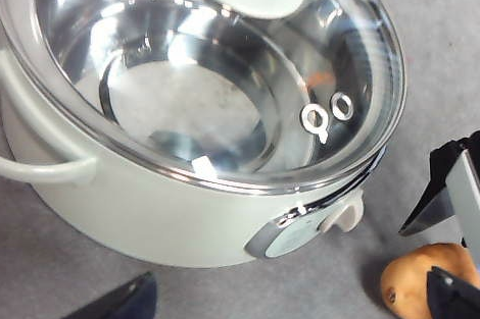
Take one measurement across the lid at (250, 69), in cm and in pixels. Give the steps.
Actual span ≈ 22.7 cm
Edge pixels: (25, 69), (402, 69)
Apparent span = 402 − 25 = 377 px
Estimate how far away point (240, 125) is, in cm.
39.5
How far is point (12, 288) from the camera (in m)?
0.291
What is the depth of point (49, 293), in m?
0.298
